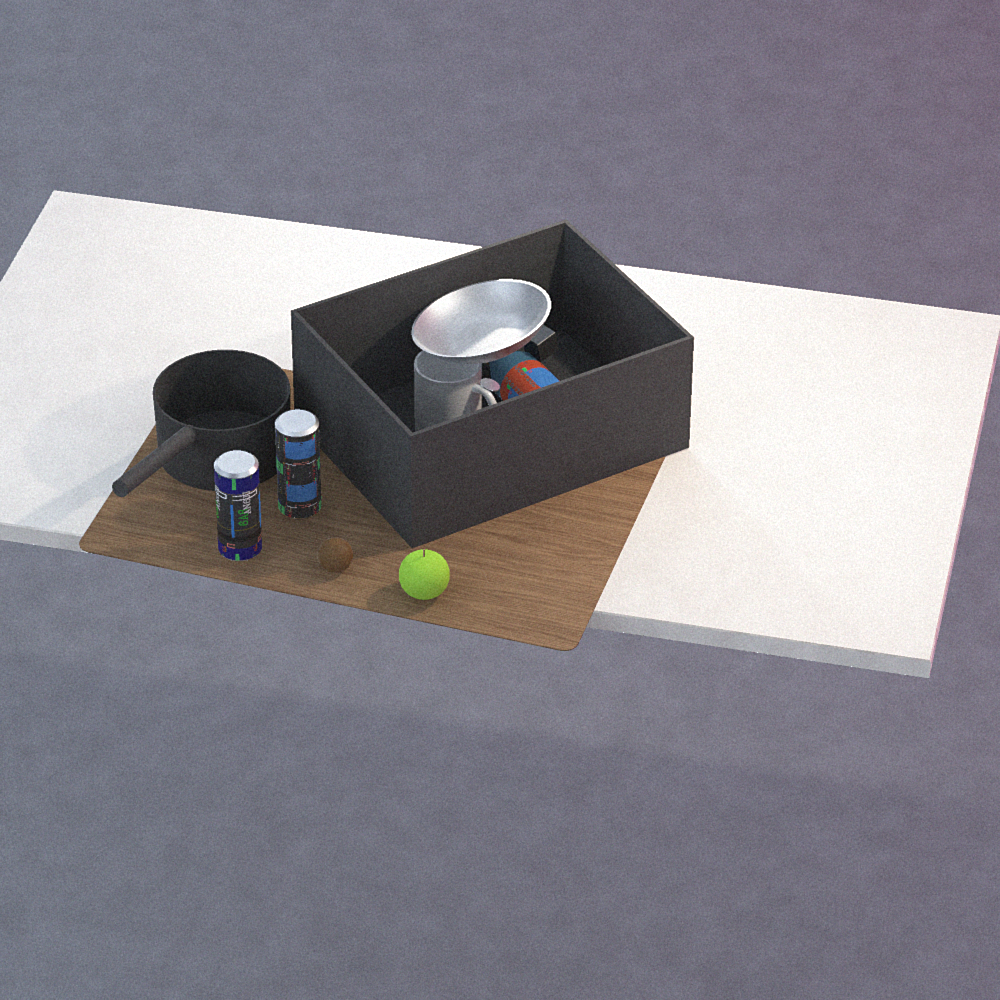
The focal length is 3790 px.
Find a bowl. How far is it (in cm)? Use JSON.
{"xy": [481, 321], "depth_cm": 476.5}
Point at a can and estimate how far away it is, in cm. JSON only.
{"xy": [298, 464], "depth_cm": 457.0}
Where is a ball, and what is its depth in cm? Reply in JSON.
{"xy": [335, 555], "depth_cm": 451.7}
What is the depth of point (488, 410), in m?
4.523
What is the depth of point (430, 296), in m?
4.785
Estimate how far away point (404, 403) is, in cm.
481.1
